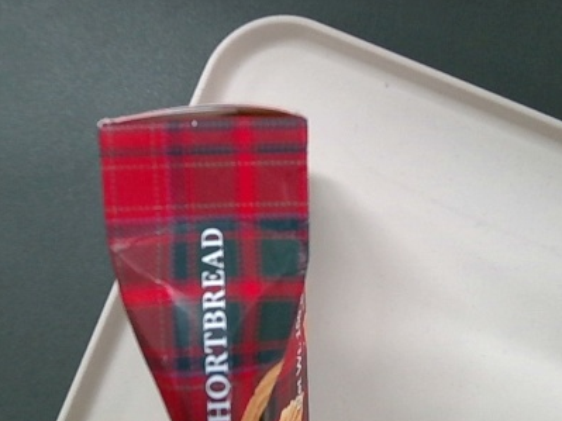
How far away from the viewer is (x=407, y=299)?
229 millimetres

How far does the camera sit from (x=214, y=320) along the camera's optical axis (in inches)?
4.05

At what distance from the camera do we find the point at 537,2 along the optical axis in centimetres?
23.9

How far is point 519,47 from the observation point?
0.781ft

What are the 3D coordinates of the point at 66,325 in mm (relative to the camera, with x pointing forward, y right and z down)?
(233, -93, 50)

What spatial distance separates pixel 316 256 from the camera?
9.08 inches

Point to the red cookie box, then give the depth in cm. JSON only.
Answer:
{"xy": [213, 300], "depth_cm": 10.3}

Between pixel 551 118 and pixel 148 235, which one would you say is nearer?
pixel 148 235

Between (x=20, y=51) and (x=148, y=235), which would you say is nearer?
(x=148, y=235)

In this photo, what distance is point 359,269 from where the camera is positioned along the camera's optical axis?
23.0cm

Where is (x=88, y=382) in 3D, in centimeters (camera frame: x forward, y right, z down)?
(22.8, -8.2, 7.3)

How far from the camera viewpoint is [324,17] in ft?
0.79

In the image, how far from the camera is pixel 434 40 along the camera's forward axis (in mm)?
239

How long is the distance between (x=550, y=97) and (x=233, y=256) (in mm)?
189

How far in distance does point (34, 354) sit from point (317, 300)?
125mm

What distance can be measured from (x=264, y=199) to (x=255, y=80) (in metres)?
0.14

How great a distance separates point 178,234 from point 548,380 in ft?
0.62
